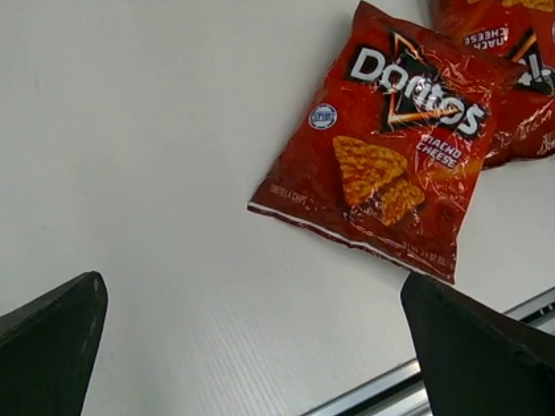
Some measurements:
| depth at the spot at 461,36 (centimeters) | 50 |
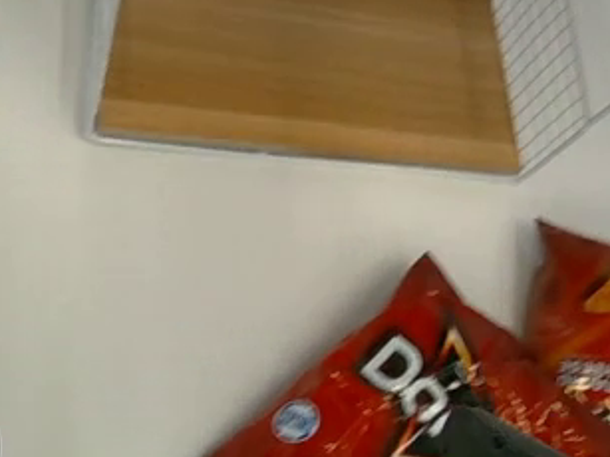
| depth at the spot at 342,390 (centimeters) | 42 |
